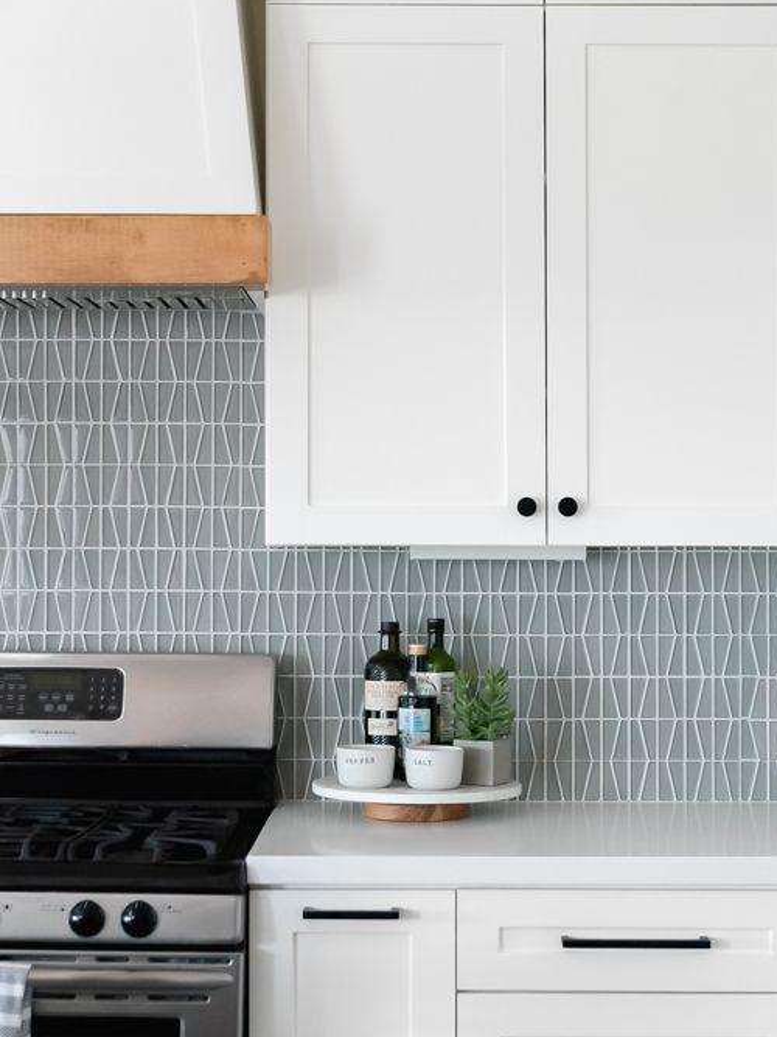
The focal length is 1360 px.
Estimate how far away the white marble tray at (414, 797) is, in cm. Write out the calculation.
Edges: (311, 789), (520, 795)
True size ≈ 34.7 cm
Size in pixels = √((520 - 311)² + (795 - 789)²) = 209 px
Depth = focal length × true size / size in pixels = 1360 × 34.7 / 209 = 225.8 cm
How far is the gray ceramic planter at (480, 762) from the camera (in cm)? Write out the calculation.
Edges: (454, 741), (514, 741)
True size ≈ 10.7 cm
Size in pixels = 514 - 454 = 60 px
Depth = focal length × true size / size in pixels = 1360 × 10.7 / 60 = 242.5 cm
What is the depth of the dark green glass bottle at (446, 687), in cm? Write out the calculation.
Edges: (442, 617), (442, 742)
True size ≈ 22.5 cm
Size in pixels = 742 - 617 = 125 px
Depth = focal length × true size / size in pixels = 1360 × 22.5 / 125 = 244.8 cm
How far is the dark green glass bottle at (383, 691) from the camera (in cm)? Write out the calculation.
Edges: (392, 620), (377, 744)
True size ≈ 21.8 cm
Size in pixels = √((392 - 377)² + (744 - 620)²) = 125 px
Depth = focal length × true size / size in pixels = 1360 × 21.8 / 125 = 237.2 cm
